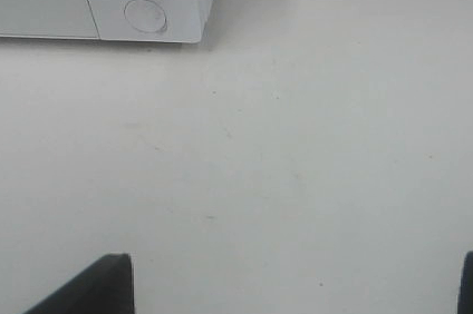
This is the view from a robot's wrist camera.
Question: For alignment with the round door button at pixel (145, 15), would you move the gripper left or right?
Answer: Left.

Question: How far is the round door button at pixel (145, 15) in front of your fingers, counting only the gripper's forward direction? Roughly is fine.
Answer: 40 cm.

